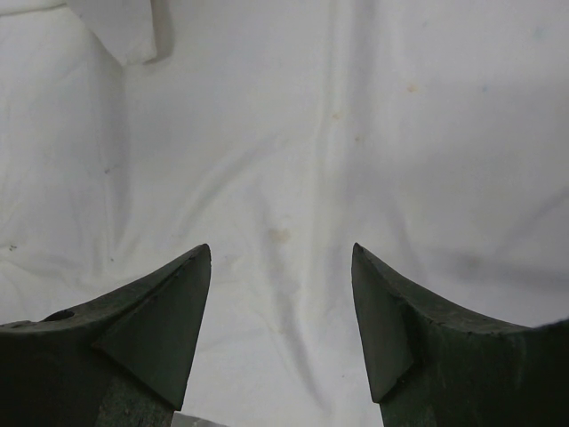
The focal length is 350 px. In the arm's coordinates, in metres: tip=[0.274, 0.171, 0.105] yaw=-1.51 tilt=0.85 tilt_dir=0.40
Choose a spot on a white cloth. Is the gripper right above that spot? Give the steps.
White cloth: pixel (289, 132)
Spot straight below the gripper: (335, 227)
Gap right in the picture: about -0.033 m
Gap up in the picture: about 0.065 m
Picture right, in the arm's axes = (cos(yaw), sin(yaw)) = (cos(-1.51), sin(-1.51)) = (0.061, -0.998)
Picture up, in the arm's axes = (-sin(yaw), cos(yaw)) = (0.998, 0.061)
Move = gap right * picture right + gap up * picture up = -0.033 * (0.061, -0.998) + 0.065 * (0.998, 0.061) = (0.063, 0.037) m
Goal = tip + move = (0.274, 0.171) + (0.063, 0.037) = (0.337, 0.208) m
Length of the move = sqrt(0.063^2 + 0.037^2) = 0.073 m
Lined up (within 0.02 m)? 0.073 >= 0.02, so no
